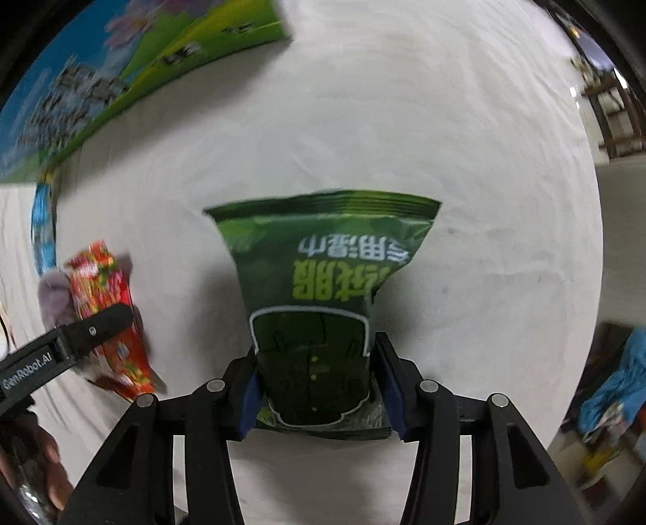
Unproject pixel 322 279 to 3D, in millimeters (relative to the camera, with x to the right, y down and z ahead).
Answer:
(0, 2, 76)

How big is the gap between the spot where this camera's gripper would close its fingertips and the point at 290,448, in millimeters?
78

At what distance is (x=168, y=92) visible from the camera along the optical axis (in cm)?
10.4

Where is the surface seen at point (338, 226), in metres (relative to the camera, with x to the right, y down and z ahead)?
(0.005, -0.014, 0.075)

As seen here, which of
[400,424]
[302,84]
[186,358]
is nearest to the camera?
[400,424]

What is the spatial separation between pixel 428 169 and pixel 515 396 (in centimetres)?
15.2

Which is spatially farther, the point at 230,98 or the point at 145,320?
the point at 145,320

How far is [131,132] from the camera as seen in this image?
11.2 cm

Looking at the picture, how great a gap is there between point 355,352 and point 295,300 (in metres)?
0.027

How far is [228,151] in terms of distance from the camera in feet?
0.352

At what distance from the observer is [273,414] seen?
9.1 centimetres

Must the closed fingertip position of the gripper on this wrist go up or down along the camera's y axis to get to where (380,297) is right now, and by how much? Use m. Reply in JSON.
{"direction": "up", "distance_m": 0.026}

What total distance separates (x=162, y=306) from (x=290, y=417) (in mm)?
98

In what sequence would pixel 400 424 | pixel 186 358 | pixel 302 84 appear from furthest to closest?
1. pixel 186 358
2. pixel 302 84
3. pixel 400 424

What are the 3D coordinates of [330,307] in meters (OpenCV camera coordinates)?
(0.003, 0.010, 0.077)

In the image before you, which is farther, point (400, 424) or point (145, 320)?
point (145, 320)

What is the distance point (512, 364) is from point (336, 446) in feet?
0.390

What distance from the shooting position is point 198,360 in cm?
12.7

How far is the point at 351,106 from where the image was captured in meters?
0.097

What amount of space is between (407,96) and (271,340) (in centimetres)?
12.4

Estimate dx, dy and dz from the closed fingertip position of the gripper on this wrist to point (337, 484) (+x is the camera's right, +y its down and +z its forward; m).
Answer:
(0.011, 0.116, 0.004)

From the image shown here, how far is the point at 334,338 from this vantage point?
0.079 metres

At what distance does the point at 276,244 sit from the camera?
75 mm

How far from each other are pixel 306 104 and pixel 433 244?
89mm

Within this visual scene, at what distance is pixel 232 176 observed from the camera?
10.9 cm

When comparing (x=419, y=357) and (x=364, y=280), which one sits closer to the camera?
(x=364, y=280)

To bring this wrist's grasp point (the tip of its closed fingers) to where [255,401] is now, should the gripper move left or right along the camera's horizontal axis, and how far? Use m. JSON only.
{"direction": "left", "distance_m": 0.026}
